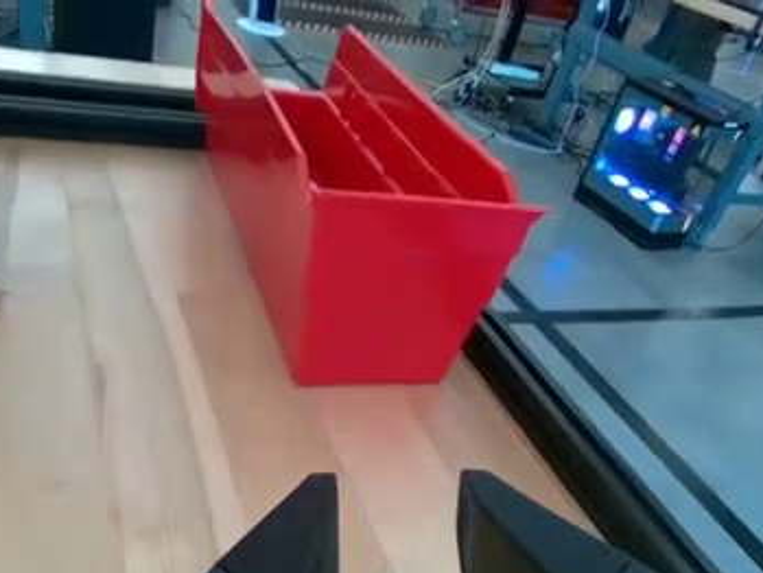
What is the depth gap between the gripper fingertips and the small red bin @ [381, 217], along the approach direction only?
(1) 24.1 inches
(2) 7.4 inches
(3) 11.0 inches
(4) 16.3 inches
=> (2) 7.4 inches
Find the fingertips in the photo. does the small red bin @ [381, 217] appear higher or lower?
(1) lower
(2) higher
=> (2) higher
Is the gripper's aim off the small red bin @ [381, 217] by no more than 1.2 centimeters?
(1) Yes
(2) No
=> (2) No
